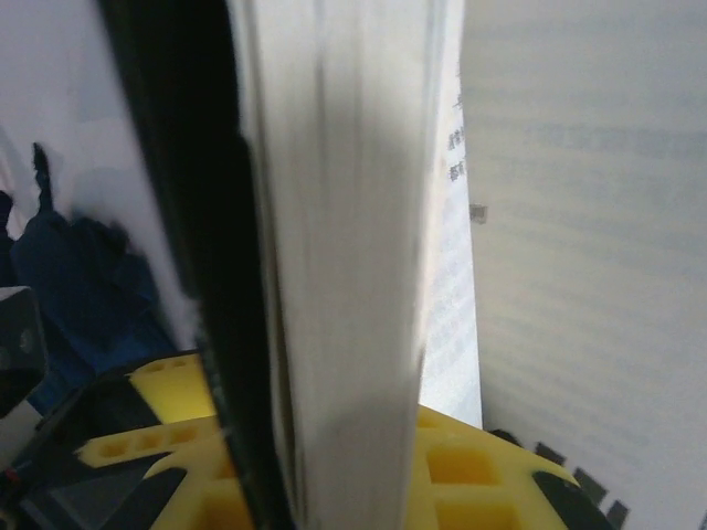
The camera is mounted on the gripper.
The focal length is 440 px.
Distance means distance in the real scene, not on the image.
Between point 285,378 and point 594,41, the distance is 9.9 cm.
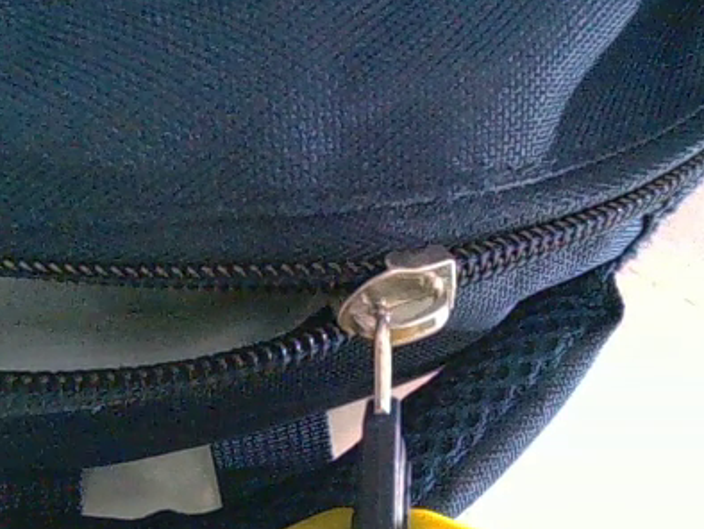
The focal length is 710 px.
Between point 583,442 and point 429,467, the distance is 8.3 cm.
